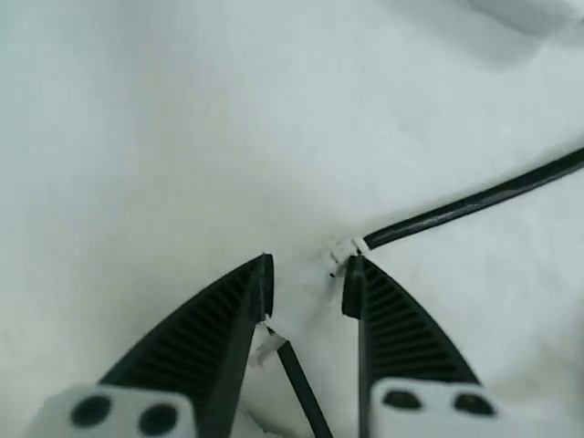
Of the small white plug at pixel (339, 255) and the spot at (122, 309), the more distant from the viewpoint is the spot at (122, 309).
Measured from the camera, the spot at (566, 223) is 11.5 cm away.
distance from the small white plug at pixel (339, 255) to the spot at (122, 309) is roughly 8.3 cm
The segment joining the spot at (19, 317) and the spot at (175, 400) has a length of 12.5 cm.
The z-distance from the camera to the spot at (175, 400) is 7.4 cm.
